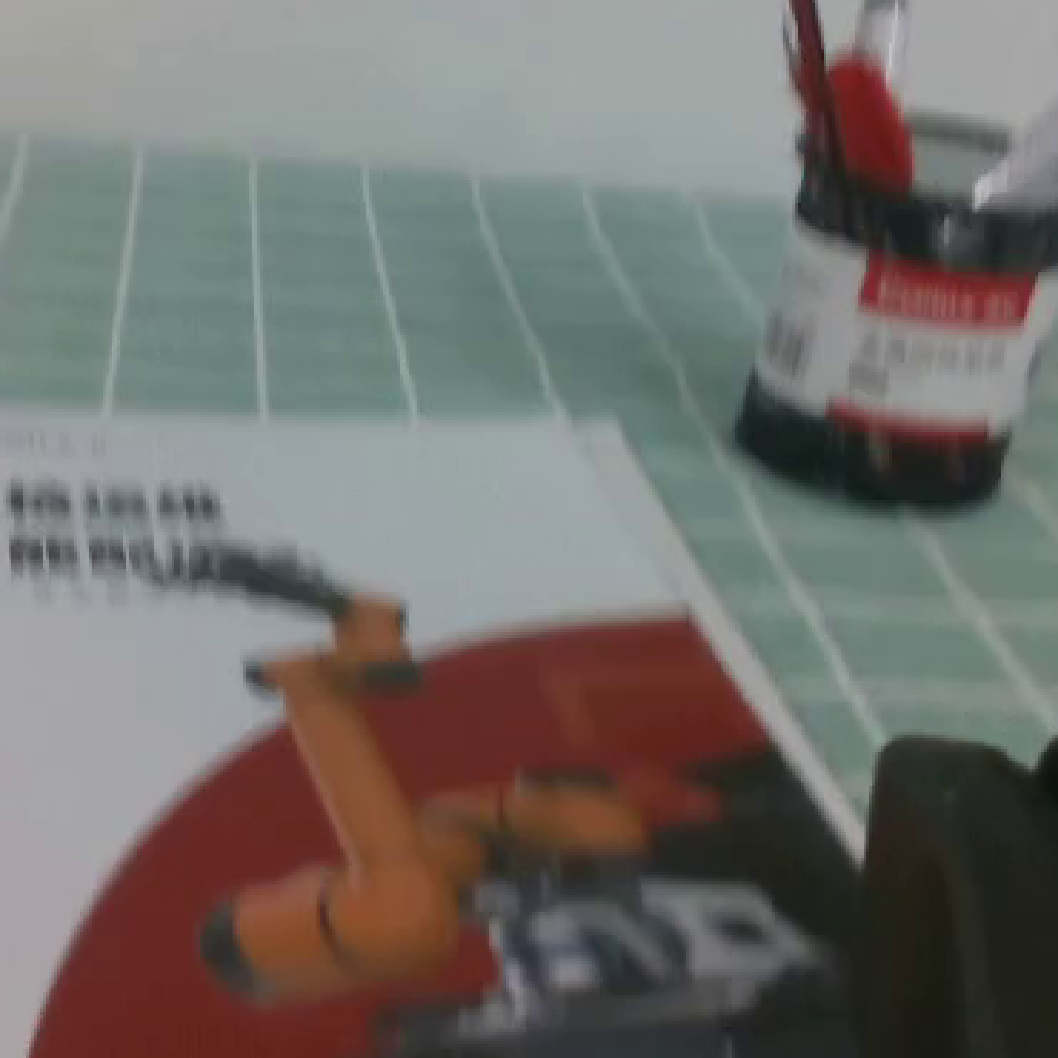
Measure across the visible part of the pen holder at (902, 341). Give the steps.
True size ≈ 13.0 cm
Edges: (858, 498), (975, 124)
Size in pixels = √((975 - 858)² + (498 - 124)²) = 392 px
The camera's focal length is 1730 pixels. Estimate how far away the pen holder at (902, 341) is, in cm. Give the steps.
Depth = focal length × true size / size in pixels = 1730 × 13.0 / 392 = 57.4 cm
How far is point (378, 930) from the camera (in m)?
0.35
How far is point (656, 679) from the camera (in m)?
0.45
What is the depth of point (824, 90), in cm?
53.7
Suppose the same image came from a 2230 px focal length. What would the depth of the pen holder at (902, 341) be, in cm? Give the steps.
Depth = focal length × true size / size in pixels = 2230 × 13.0 / 392 = 74.0 cm
